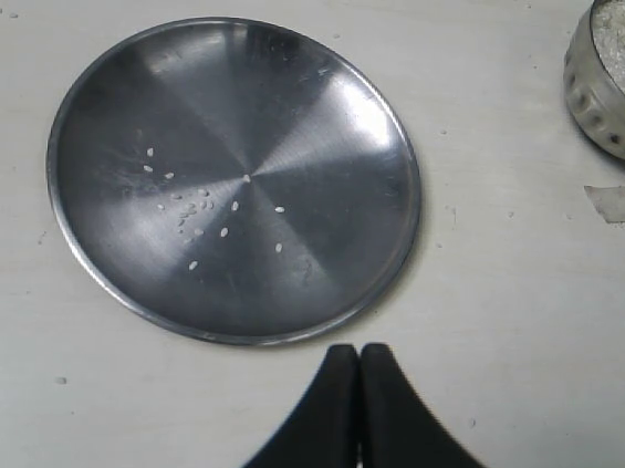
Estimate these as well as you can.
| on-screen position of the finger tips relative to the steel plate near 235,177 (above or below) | below |
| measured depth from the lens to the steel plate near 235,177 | 30.7cm |
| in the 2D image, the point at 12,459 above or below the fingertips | below |
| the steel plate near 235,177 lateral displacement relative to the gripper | left: 6.8cm |
